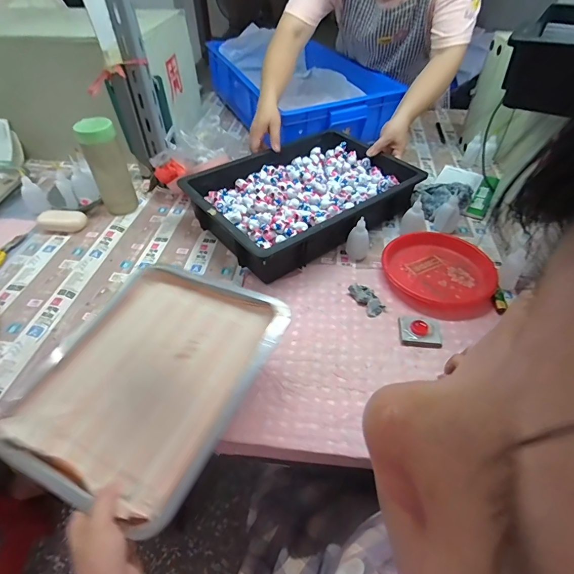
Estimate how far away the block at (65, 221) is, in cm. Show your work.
Edges: (36, 220), (87, 222)
Real size ≈ 10.6 cm
Apparent size = √((87 - 36)² + (222 - 220)²) = 51 px
Focal length ≈ 370 px
Depth = focal length × real size / apparent size = 370 × 10.6 / 51 = 76.9 cm
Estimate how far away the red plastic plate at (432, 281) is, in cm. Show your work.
Edges: (384, 275), (498, 275)
Real size ≈ 21.4 cm
Apparent size = 498 - 384 = 114 px
Depth = focal length × real size / apparent size = 370 × 21.4 / 114 = 69.5 cm
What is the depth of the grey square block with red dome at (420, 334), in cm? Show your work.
Edges: (398, 330), (441, 335)
Real size ≈ 7.0 cm
Apparent size = √((441 - 398)² + (335 - 330)²) = 43 px
Depth = focal length × real size / apparent size = 370 × 7.0 / 43 = 60.2 cm
